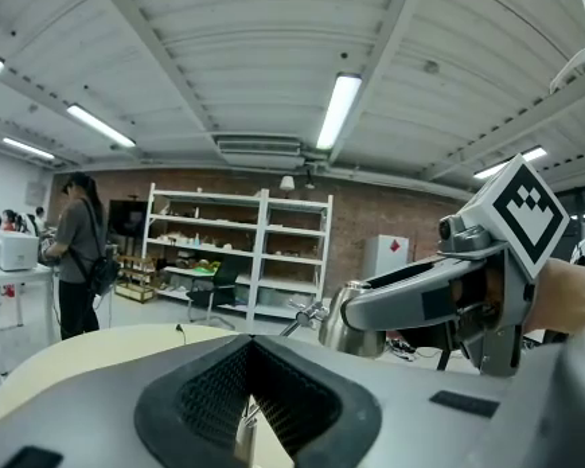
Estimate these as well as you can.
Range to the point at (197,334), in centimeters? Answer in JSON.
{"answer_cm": 76.0}
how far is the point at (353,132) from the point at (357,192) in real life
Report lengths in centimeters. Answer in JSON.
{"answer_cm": 120.6}
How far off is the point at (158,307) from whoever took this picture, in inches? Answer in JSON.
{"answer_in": 98.2}
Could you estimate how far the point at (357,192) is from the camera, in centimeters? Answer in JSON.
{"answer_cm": 372.4}
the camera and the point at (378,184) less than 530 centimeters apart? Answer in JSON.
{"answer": true}
